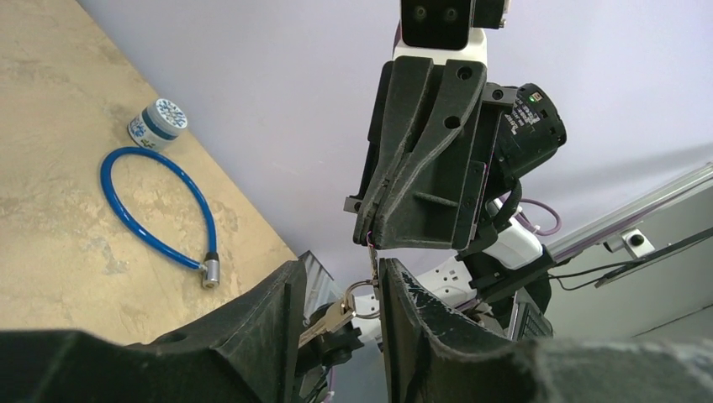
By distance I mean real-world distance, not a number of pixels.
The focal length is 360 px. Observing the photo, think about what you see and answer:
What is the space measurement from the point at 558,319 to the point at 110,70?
3075 millimetres

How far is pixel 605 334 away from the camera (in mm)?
2766

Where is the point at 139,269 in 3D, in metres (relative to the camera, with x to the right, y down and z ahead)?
(-0.295, 0.085, 0.477)

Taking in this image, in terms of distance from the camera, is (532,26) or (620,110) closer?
(532,26)

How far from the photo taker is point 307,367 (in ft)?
1.931

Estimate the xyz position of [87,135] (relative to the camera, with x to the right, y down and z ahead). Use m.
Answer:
(-0.399, -0.101, 0.518)

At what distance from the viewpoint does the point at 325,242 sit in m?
0.863

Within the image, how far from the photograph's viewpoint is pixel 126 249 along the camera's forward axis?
1.557 feet

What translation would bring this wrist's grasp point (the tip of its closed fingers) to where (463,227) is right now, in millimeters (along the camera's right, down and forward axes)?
(63, -12, 49)

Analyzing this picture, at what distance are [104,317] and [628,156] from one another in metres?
0.918

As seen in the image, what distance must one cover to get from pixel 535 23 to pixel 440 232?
63.0 cm

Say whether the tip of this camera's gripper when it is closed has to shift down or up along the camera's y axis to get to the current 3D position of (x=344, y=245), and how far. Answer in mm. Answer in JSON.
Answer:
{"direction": "down", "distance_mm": 72}

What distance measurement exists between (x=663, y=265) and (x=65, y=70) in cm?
327.6

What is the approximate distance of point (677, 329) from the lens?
2.632 meters

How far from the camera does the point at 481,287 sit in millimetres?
534

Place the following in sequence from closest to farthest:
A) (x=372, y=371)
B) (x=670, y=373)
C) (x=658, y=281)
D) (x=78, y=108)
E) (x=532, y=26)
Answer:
(x=670, y=373) → (x=78, y=108) → (x=532, y=26) → (x=372, y=371) → (x=658, y=281)

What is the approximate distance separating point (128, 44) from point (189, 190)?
0.350 metres

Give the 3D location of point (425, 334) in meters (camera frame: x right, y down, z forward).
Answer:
(0.013, 0.026, 0.073)

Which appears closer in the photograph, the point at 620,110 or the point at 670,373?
the point at 670,373

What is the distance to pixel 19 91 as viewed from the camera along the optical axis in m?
0.469

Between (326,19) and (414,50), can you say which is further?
(326,19)

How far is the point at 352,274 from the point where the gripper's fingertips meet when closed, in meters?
0.757

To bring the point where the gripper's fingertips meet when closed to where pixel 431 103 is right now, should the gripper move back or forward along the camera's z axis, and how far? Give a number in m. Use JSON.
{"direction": "forward", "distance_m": 0.046}

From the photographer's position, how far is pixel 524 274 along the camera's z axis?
51.2cm

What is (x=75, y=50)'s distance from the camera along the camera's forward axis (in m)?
0.589

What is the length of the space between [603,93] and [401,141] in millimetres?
700

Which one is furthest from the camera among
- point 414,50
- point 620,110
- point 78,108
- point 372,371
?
point 372,371
